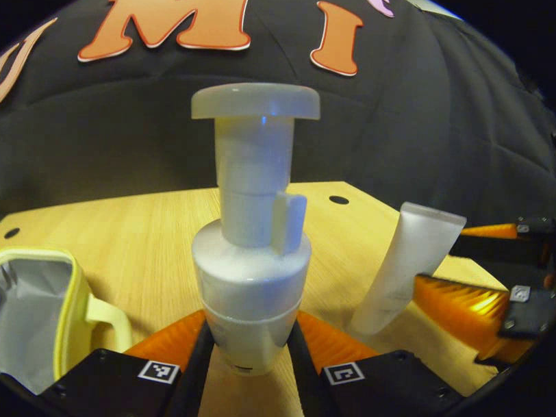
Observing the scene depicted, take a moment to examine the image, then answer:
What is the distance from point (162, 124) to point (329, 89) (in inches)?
17.60

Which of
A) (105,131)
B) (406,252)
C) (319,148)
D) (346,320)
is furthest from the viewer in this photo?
(319,148)

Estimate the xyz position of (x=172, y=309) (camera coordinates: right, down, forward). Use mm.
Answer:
(-119, 133, 206)

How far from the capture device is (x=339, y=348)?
0.278 ft

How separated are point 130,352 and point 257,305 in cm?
6.8

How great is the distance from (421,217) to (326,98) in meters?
0.538

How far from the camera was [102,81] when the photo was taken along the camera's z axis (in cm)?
27.6

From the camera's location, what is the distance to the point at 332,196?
60.3cm

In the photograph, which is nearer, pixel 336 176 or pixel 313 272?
pixel 313 272

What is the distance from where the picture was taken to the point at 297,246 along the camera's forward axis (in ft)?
0.266

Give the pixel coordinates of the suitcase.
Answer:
(19, 312)

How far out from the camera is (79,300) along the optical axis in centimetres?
12.9

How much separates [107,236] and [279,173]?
413 millimetres

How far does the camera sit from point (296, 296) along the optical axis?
0.286ft

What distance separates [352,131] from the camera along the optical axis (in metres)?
0.639

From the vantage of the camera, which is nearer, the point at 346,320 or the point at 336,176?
the point at 346,320

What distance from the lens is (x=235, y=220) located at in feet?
0.251

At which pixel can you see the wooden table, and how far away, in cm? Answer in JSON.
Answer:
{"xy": [143, 244], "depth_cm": 31.8}

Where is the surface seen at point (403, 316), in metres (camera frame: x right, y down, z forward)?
(0.175, 0.158, 0.227)
